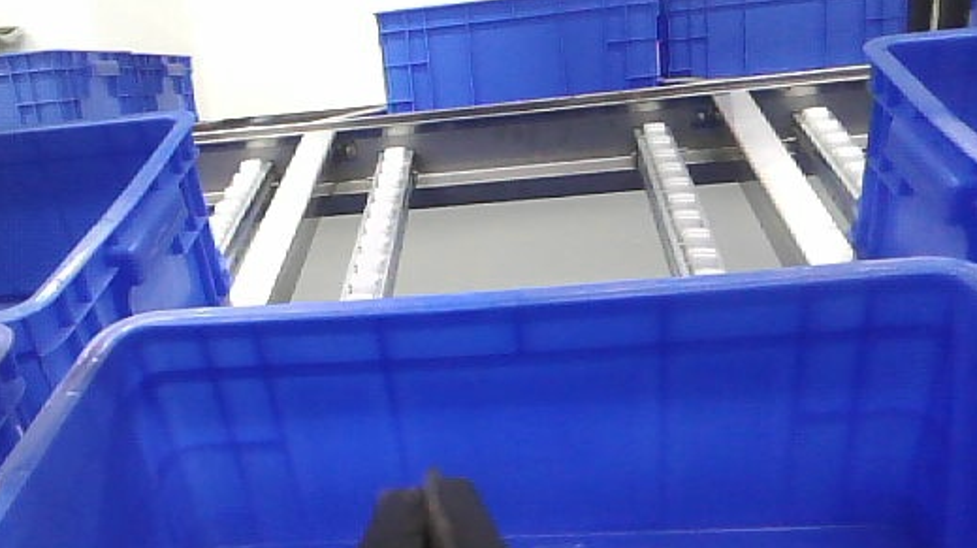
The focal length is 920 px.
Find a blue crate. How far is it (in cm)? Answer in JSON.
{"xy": [567, 42], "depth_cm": 147.9}
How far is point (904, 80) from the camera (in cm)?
63.9
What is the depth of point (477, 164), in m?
1.139
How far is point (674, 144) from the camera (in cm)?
104.0
